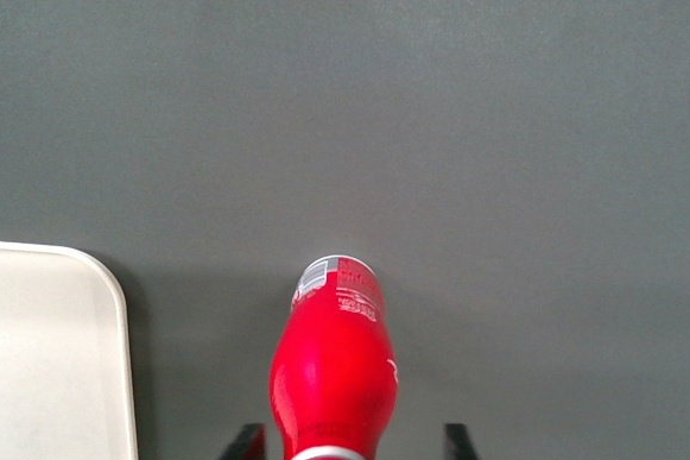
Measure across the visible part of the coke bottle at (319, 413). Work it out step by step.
Actual size: about 4.2 cm
Endpoints: (272, 413), (392, 413)
Apparent size = 392 - 272 = 120 px
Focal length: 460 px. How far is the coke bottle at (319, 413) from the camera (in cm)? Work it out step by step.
Depth = focal length * actual size / apparent size = 460 * 4.2 / 120 = 16.1 cm
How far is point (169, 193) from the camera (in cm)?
25.6
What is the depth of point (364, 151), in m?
0.26
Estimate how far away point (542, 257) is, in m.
0.28
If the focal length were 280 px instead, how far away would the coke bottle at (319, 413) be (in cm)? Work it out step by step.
Depth = focal length * actual size / apparent size = 280 * 4.2 / 120 = 9.8 cm
